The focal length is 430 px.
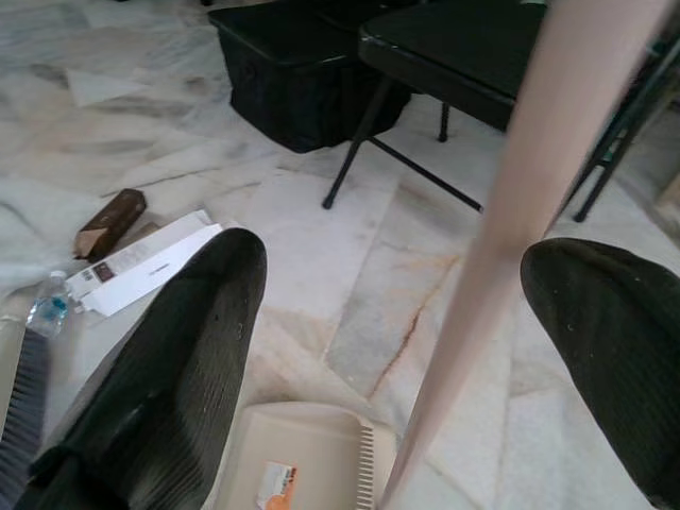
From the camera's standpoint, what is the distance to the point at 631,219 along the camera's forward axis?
100.3 centimetres

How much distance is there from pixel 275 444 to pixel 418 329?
322 millimetres

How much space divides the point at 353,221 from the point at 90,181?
0.630 metres

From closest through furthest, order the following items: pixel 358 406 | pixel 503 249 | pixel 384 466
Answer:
pixel 503 249
pixel 384 466
pixel 358 406

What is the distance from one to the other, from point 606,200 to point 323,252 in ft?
2.341

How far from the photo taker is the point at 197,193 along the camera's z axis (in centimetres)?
99.9

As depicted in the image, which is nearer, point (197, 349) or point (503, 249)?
point (197, 349)

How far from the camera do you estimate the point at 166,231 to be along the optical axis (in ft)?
2.868

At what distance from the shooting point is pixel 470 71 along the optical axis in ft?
1.940

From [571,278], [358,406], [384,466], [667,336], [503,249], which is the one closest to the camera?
[667,336]

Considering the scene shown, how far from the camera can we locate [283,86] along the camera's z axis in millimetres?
966

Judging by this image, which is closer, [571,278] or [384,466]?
[571,278]

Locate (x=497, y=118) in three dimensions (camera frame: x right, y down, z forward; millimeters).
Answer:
(210, -171, 566)

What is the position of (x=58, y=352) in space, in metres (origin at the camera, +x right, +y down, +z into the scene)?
(-0.483, 0.180, 0.740)

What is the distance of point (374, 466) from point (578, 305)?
0.546m

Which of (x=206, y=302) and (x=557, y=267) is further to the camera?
(x=557, y=267)

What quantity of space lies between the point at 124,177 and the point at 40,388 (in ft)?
1.708

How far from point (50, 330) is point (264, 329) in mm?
369

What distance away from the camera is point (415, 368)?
2.458ft

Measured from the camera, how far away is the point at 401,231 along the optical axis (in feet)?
3.115

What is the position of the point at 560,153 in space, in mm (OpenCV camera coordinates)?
(46, -19, 88)

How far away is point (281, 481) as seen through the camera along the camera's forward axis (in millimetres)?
604

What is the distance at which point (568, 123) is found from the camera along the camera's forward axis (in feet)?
0.272
